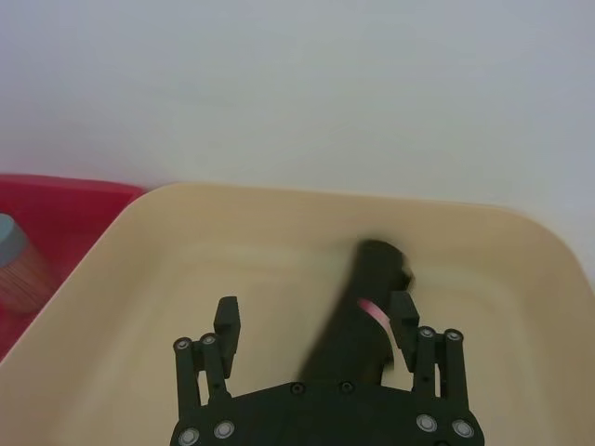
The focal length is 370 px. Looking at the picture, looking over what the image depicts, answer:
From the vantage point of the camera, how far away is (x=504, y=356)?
28.5cm

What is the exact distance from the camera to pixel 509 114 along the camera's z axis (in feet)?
0.834

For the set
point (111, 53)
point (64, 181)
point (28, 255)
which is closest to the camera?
point (111, 53)

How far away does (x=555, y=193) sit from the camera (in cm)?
29.0

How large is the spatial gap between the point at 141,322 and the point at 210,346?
20.5 centimetres

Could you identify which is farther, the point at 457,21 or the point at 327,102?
the point at 327,102

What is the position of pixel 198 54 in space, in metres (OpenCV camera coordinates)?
(-0.072, -0.122, 0.264)

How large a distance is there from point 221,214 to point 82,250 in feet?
0.522

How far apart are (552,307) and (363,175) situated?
0.172 meters

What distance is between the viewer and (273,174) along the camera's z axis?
324mm

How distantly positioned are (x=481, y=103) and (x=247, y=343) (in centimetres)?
25.3

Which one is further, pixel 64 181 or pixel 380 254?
pixel 64 181

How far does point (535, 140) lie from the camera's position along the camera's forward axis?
264mm

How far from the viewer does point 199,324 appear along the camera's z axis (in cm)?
31.5

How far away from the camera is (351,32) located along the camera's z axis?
23.7cm

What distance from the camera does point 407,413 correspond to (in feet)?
0.332

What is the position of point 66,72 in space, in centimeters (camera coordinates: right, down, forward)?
(-18.6, -12.0, 29.2)
